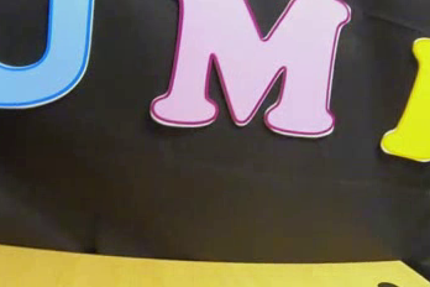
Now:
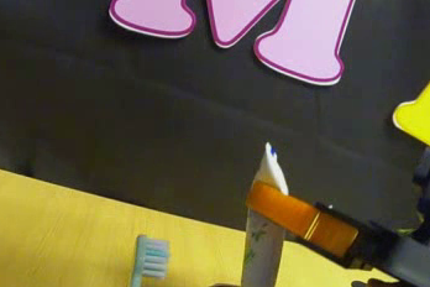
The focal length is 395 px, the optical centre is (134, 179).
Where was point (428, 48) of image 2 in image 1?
[397, 84]
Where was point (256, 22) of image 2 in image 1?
[263, 99]
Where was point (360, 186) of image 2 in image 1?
[365, 209]
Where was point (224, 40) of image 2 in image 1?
[241, 119]
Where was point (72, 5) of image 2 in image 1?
[115, 108]
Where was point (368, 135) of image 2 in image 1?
[364, 165]
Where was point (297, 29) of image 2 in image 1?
[294, 97]
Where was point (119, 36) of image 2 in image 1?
[160, 131]
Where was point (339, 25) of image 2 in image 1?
[325, 85]
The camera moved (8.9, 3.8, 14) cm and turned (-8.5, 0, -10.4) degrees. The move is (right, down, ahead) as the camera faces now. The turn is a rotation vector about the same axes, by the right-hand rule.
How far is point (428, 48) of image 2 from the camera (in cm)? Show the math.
Match in image 1: (397, 84)
Lens distortion: too large to triangulate
Estimated depth ≈ 48.1 cm
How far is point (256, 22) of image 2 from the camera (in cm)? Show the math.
Match in image 1: (263, 99)
Lens distortion: too large to triangulate
Estimated depth ≈ 50.1 cm
